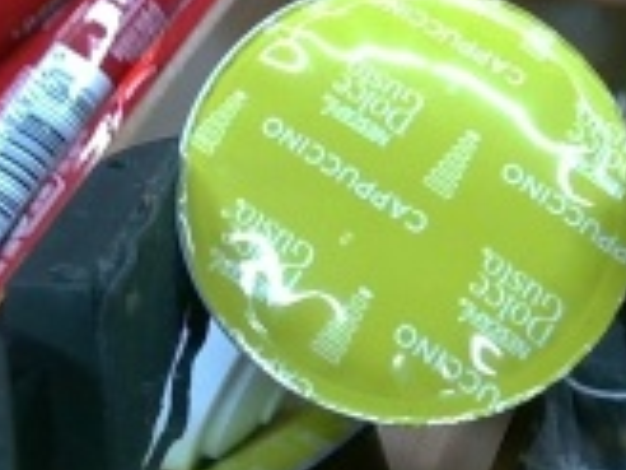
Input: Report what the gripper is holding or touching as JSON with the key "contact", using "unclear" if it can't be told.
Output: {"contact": "unclear"}
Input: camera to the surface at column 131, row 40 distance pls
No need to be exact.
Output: 14 cm.
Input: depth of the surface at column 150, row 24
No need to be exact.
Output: 14 cm.
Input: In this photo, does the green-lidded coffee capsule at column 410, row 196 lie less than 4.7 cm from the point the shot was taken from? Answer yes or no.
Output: No.
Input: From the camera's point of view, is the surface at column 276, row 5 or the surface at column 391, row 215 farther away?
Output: The surface at column 276, row 5.
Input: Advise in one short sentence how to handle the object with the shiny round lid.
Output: Grip it gently by its sides so the thin foil lid isn't punctured.
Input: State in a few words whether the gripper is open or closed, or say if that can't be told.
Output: Can't tell from this view
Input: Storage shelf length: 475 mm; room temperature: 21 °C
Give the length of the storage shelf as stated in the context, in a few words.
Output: 475 mm
